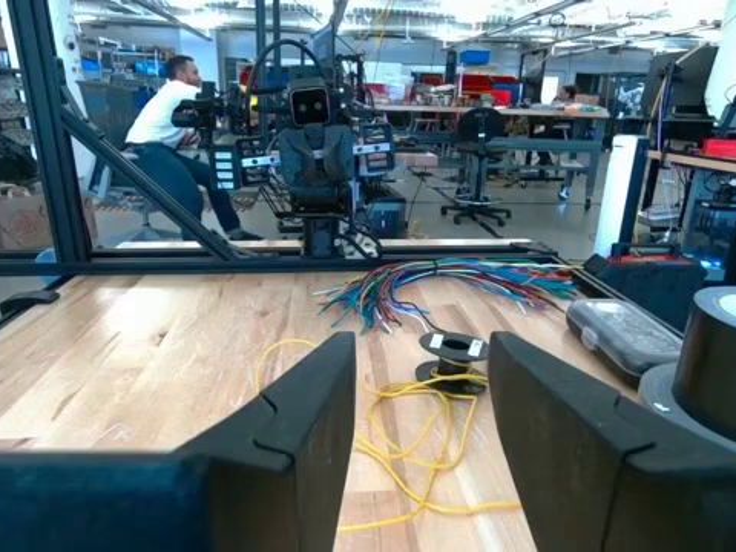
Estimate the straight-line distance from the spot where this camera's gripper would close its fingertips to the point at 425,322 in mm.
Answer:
466

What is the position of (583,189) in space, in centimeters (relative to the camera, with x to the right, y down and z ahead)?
(192.5, -77.5, 439.2)

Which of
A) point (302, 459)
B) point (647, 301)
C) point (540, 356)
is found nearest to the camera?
point (302, 459)

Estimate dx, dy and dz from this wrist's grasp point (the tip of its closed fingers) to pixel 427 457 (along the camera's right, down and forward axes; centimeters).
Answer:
(2.9, 11.2, 24.6)

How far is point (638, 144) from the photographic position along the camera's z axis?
6.991 feet

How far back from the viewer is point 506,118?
12.135ft

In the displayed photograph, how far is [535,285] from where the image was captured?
2.178 ft

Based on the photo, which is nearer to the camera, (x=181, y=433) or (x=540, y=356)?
(x=540, y=356)

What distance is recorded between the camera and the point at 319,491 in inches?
2.69

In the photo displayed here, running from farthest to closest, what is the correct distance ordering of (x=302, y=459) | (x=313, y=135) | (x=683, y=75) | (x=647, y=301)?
1. (x=683, y=75)
2. (x=647, y=301)
3. (x=313, y=135)
4. (x=302, y=459)

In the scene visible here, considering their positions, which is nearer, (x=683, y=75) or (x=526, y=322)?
(x=526, y=322)

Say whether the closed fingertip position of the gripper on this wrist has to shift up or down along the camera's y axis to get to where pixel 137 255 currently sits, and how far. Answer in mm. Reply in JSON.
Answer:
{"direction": "up", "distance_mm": 49}

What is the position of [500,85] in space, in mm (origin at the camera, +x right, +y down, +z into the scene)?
(1137, -1635, 4216)

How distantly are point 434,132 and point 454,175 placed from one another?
752 millimetres

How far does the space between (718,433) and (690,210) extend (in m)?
3.416

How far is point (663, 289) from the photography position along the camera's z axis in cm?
202.3

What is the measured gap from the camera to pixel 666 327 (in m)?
0.498

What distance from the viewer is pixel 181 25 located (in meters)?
4.169

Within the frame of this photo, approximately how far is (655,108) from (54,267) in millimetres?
3791

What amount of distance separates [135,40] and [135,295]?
172.31 inches

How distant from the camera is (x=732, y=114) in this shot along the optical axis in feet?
10.028

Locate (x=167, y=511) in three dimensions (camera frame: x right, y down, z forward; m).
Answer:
(-0.014, 0.017, 0.035)

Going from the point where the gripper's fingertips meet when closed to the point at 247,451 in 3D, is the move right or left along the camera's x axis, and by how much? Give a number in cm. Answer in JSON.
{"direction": "left", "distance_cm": 2.7}

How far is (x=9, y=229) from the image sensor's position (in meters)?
3.011

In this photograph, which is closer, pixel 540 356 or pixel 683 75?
pixel 540 356

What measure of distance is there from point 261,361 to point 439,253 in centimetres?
39.7

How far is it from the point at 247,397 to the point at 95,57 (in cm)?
460.0
